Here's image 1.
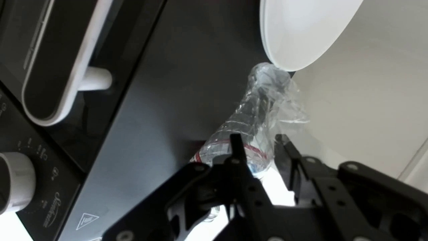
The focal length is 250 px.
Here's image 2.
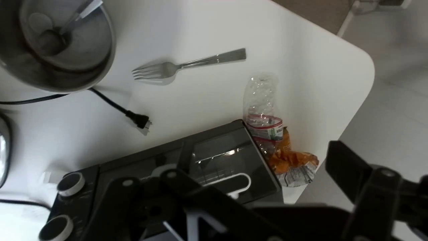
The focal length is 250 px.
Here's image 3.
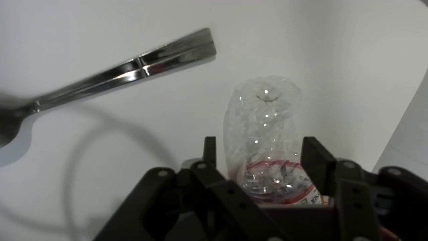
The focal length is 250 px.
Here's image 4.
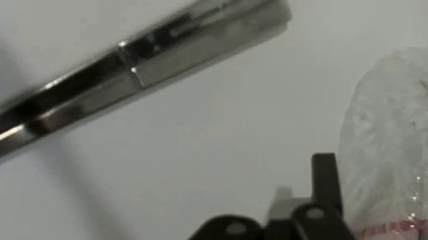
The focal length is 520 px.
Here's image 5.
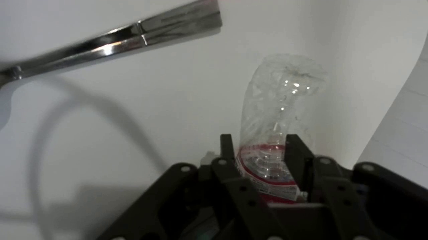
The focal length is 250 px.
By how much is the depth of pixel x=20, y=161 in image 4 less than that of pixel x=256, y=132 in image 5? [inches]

3.4 in

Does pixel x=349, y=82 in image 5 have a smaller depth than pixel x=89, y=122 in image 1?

no

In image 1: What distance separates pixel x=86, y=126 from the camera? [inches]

6.1 in

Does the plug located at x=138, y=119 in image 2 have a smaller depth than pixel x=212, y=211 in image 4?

no

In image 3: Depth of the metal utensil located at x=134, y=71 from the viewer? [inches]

6.8 in

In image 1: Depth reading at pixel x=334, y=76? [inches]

32.8 in

